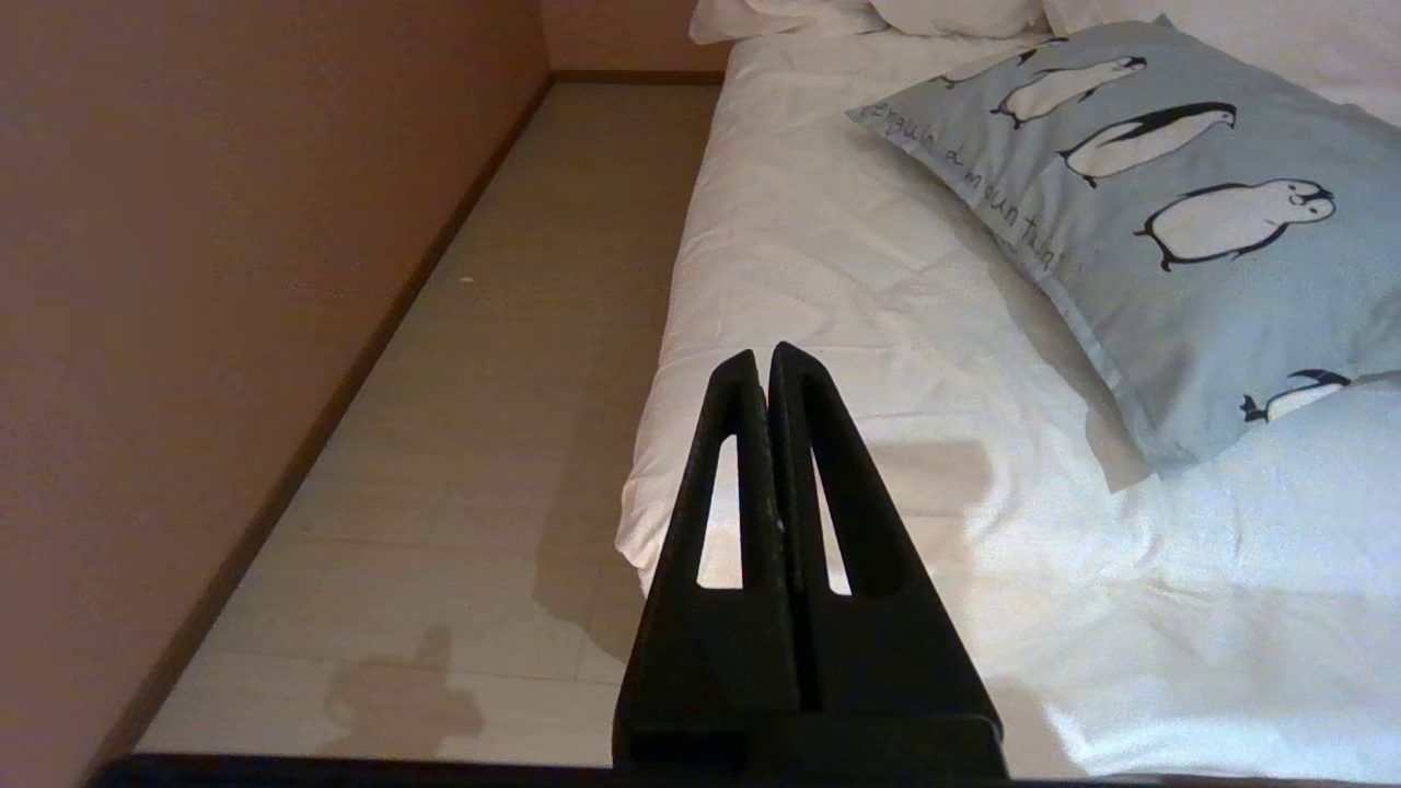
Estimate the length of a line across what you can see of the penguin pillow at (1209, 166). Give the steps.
Actual size: about 25.7 cm
Edges: (1054, 302), (1301, 87)
Apparent size = sqrt((1301 - 1054)^2 + (302 - 87)^2) = 327 px
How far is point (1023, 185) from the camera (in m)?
0.625
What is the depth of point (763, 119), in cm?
92.0
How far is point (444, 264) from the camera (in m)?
1.654
